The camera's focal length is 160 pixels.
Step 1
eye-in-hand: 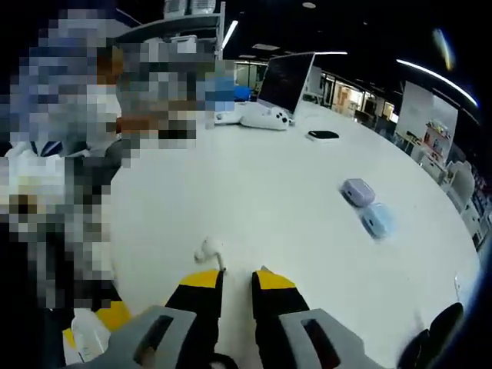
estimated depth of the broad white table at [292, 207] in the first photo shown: 18.5 cm
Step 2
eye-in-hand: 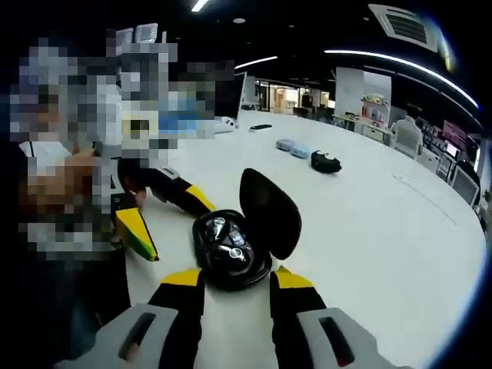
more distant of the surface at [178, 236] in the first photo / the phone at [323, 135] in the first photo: the phone at [323, 135] in the first photo
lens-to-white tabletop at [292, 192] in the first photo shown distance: 20.7 cm
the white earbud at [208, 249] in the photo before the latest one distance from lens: 13.6 cm
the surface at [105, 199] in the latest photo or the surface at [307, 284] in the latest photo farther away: the surface at [105, 199] in the latest photo
